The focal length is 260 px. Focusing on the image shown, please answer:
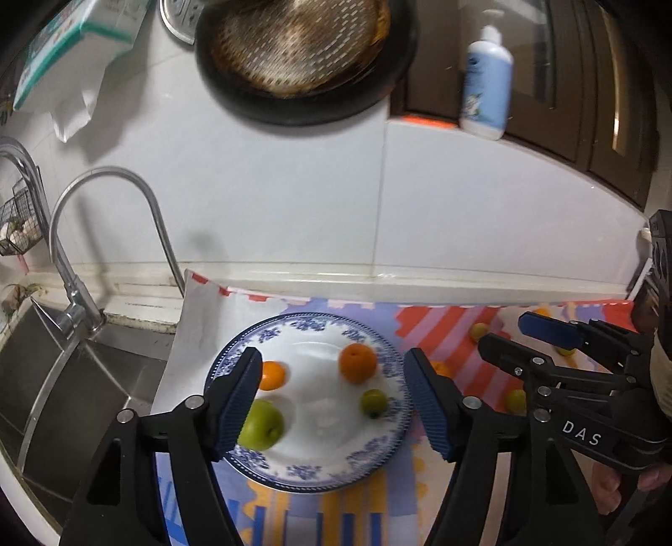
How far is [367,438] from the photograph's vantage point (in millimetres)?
209

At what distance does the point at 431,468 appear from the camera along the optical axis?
18.5 cm

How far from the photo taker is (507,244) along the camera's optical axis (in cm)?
30.7

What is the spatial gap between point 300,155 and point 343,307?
0.657 feet

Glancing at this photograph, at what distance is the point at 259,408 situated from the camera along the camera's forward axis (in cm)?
19.7

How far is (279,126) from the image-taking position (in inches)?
9.26

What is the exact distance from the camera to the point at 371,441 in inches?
8.14

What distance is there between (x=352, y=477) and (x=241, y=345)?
0.194 metres

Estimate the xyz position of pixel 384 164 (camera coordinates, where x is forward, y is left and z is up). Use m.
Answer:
(0.259, -0.056, 0.133)

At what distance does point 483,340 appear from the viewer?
138 millimetres

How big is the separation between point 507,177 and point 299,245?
11.31 inches

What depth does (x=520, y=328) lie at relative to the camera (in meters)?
0.160

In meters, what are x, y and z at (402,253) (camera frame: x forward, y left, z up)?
(0.329, -0.091, 0.042)

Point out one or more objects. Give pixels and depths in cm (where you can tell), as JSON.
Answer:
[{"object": "green apple", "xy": [262, 424], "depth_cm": 18.8}, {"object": "blue-patterned white plate", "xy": [313, 477], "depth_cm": 17.7}, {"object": "curved tap", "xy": [148, 194], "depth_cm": 18.4}, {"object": "sink", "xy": [50, 378]}, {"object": "small green fruit", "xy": [374, 402], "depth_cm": 22.5}]

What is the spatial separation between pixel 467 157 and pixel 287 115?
0.667 feet

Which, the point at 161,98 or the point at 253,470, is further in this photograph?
the point at 161,98

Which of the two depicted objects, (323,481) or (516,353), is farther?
(323,481)

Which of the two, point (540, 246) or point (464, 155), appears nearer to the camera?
point (464, 155)
